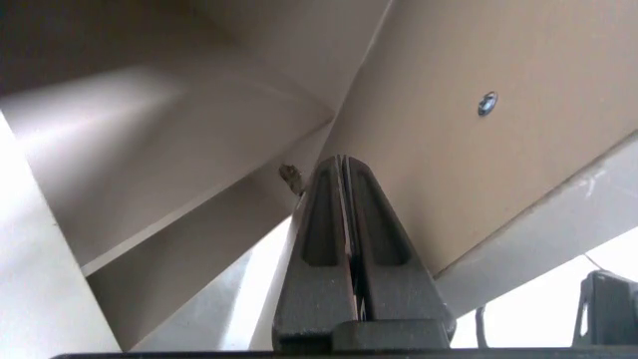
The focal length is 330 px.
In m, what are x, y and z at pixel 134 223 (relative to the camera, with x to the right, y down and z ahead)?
(-0.172, 0.039, 0.300)

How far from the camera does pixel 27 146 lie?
0.318 metres

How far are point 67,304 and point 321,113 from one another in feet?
1.254

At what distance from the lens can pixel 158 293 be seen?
531mm

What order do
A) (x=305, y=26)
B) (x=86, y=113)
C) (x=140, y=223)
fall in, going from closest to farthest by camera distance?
(x=140, y=223) → (x=86, y=113) → (x=305, y=26)

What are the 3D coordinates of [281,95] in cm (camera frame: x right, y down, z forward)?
(-5.7, -13.4, 50.0)

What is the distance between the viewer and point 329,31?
0.445 meters

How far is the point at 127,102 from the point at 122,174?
0.115m

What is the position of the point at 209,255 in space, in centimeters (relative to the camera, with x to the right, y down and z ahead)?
(-20.2, 13.7, 60.0)

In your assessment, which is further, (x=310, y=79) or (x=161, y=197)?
(x=310, y=79)

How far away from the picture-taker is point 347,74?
460mm

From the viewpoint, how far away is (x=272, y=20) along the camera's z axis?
490 mm

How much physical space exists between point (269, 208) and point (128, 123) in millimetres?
377

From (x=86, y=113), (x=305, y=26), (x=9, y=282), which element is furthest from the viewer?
(x=305, y=26)

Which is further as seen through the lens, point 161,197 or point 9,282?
point 161,197

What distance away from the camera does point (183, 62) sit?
18.74 inches

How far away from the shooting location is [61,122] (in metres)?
0.348

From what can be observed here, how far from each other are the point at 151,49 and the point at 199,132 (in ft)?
0.591

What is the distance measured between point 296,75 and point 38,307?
0.419 meters

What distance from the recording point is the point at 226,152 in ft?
1.287

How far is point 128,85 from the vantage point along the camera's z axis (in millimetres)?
413

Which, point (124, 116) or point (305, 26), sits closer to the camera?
point (124, 116)

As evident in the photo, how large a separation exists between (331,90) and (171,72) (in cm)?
23.0
